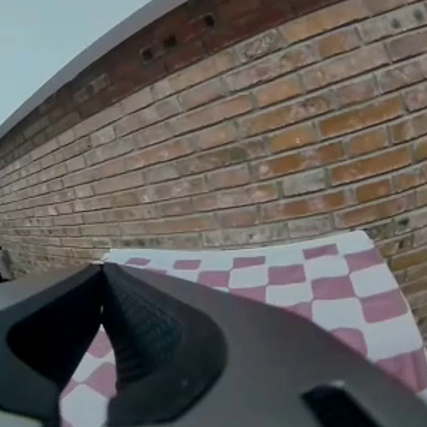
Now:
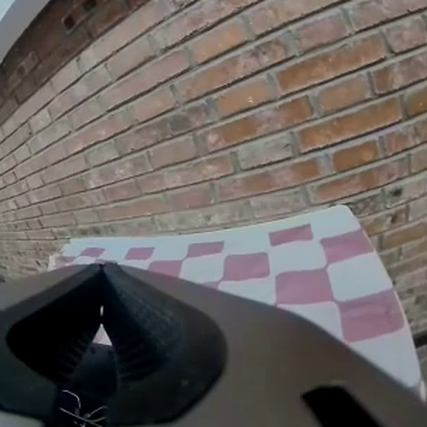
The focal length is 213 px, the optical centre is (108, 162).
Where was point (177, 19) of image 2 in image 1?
[246, 68]
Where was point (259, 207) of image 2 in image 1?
[294, 228]
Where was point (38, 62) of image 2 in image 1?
[110, 84]
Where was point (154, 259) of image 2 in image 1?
[202, 270]
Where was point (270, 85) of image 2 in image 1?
[313, 130]
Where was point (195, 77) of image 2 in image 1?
[256, 117]
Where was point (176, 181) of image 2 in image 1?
[227, 202]
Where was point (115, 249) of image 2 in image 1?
[161, 260]
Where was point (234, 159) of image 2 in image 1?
[279, 187]
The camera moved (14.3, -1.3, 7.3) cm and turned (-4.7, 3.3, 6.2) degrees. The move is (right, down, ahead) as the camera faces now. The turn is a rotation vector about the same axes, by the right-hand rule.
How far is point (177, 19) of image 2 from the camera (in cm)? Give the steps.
Same point in image 1: (246, 68)
Lens distortion: too large to triangulate
Estimated depth ≈ 36.4 cm
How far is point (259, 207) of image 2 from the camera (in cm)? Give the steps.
Same point in image 1: (294, 228)
Lens distortion: too large to triangulate
Estimated depth ≈ 40.1 cm
